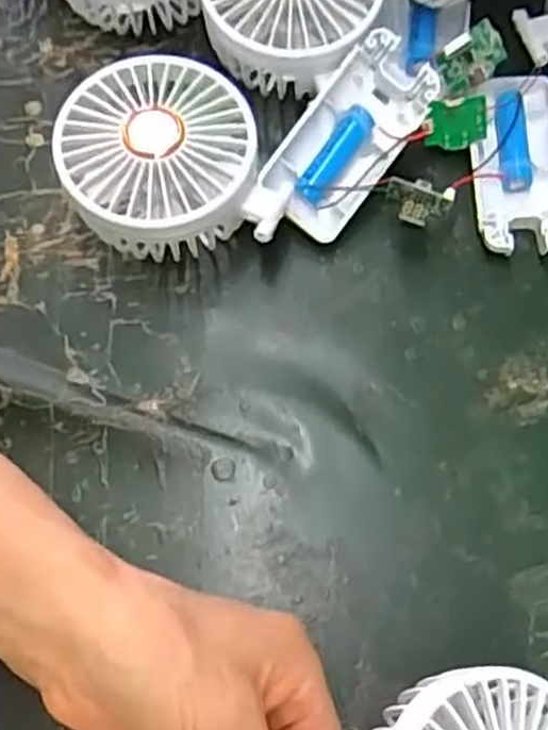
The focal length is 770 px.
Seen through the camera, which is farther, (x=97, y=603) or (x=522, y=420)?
(x=522, y=420)

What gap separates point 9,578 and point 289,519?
5.00 inches

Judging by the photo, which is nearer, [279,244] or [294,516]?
[294,516]

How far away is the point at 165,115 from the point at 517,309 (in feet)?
0.599

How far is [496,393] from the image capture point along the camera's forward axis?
35.2cm

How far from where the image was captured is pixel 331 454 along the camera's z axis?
343 mm

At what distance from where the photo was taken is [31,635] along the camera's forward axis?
0.233 m

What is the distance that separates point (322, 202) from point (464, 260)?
0.074 meters

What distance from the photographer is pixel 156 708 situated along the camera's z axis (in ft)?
0.713

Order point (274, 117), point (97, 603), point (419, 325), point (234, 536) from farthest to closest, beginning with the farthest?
point (274, 117)
point (419, 325)
point (234, 536)
point (97, 603)

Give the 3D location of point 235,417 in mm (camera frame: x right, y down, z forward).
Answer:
(-17, 25, 351)

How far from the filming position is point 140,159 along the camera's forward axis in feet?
1.155

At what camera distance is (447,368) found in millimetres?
357

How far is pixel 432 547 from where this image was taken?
323mm

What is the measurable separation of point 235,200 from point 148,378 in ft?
0.289

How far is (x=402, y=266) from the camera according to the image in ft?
1.255

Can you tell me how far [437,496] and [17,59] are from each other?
31.2 centimetres

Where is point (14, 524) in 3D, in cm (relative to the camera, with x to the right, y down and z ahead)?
(-8.2, 5.1, 24.7)

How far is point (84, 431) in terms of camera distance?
1.137 feet

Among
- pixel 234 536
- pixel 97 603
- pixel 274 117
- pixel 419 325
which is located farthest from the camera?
pixel 274 117

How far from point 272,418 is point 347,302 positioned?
6.7 cm

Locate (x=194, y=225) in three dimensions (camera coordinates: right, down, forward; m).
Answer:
(-0.034, -0.059, 0.350)

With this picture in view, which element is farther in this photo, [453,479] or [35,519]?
[453,479]
